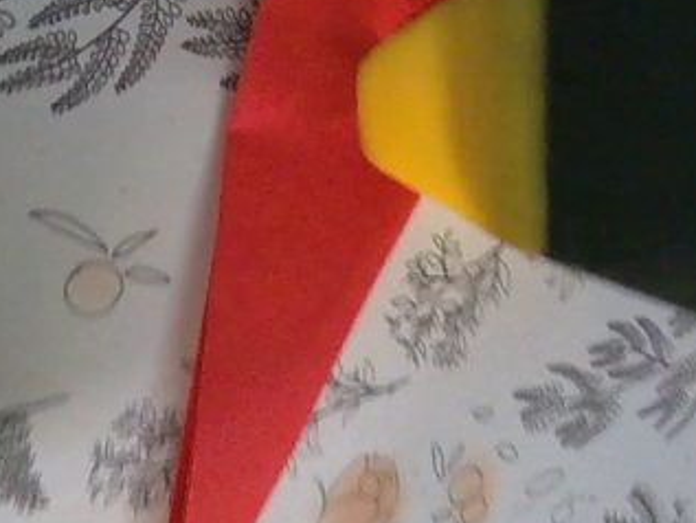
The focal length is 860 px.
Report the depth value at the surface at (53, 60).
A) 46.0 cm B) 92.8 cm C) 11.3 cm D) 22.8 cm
C)

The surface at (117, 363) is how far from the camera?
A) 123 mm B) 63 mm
A)

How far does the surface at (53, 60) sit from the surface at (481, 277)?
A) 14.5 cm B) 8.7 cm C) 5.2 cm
B)

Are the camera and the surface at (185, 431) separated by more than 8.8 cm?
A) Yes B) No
A)

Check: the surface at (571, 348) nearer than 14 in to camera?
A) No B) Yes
B)

